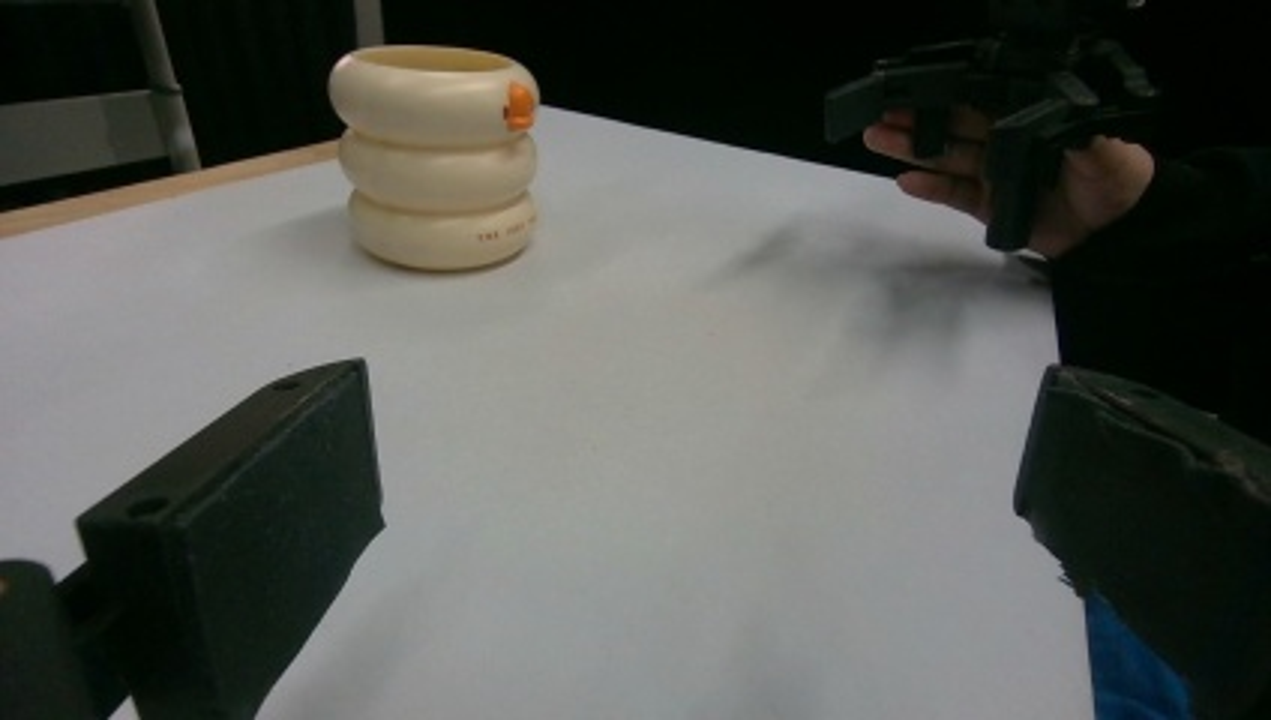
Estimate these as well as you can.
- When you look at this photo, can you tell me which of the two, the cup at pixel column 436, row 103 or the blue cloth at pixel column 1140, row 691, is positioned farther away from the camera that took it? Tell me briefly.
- My answer is the cup.
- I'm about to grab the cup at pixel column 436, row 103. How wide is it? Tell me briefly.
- Approximately 9.8 cm.
